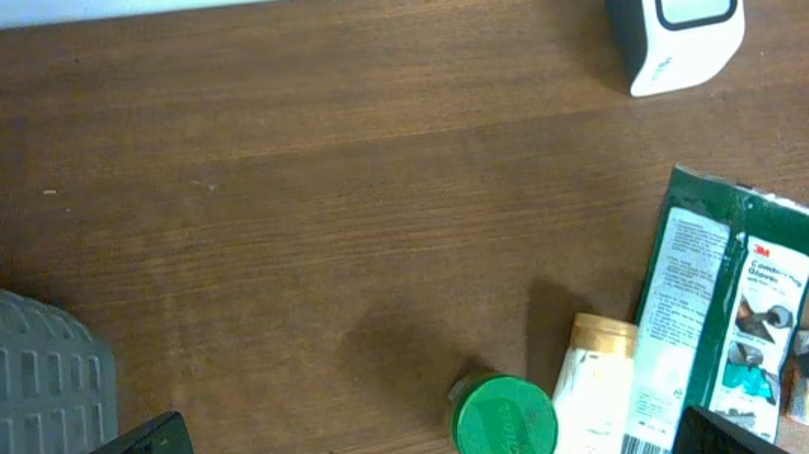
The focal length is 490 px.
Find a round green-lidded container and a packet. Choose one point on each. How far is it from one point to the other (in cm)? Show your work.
Round green-lidded container: pixel (503, 420), depth ≈ 30.9 cm
Packet: pixel (738, 237), depth ≈ 42.2 cm
Difference in the image plane ≈ 25.2 cm
Depth difference = 42.2 - 30.9 = 11.3 cm
Distance = sqrt(difference in the image plane^2 + depth difference^2) = sqrt(25.2^2 + 11.3^2) = 27.6 cm
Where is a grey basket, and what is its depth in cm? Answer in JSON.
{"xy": [33, 368], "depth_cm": 25.8}
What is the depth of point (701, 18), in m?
0.398
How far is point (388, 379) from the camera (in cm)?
38.7
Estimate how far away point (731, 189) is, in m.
0.440
